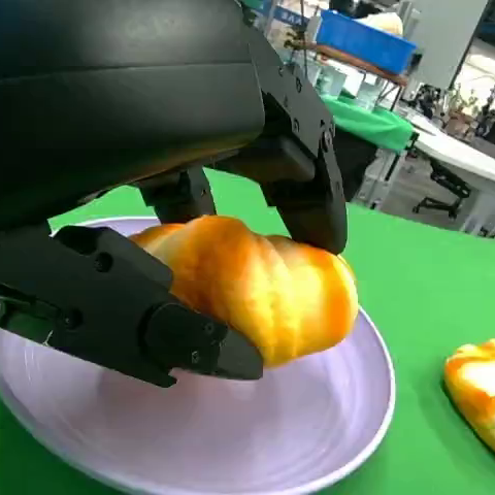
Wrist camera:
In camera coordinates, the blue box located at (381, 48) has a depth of 0.953 m.
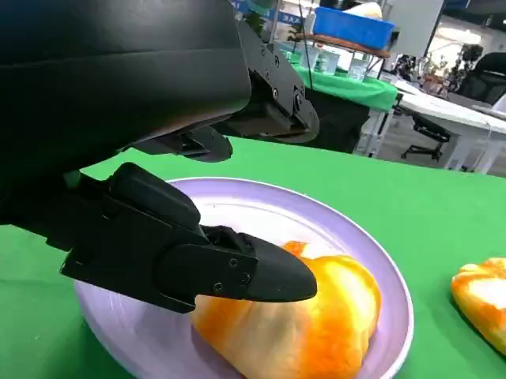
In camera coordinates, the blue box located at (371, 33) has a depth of 0.920 m.
